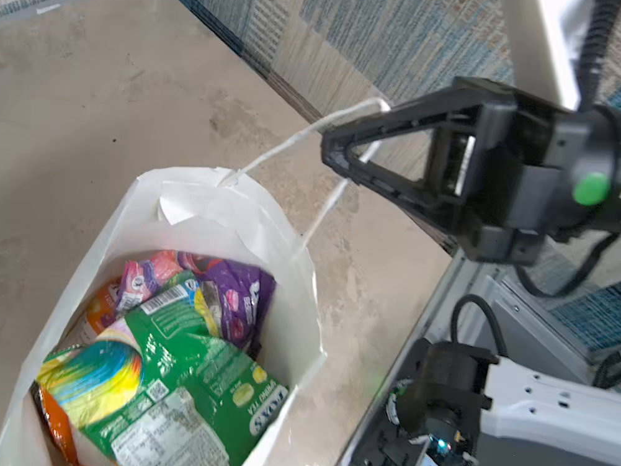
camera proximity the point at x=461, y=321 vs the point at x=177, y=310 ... the point at x=177, y=310
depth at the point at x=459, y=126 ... 20.5 cm
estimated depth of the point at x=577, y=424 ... 38.0 cm
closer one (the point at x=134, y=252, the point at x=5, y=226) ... the point at x=134, y=252
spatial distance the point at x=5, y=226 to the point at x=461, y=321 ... 62.6 cm
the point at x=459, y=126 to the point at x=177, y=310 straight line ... 22.8 cm
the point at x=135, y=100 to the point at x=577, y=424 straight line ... 64.8 cm
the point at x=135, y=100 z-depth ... 61.3 cm
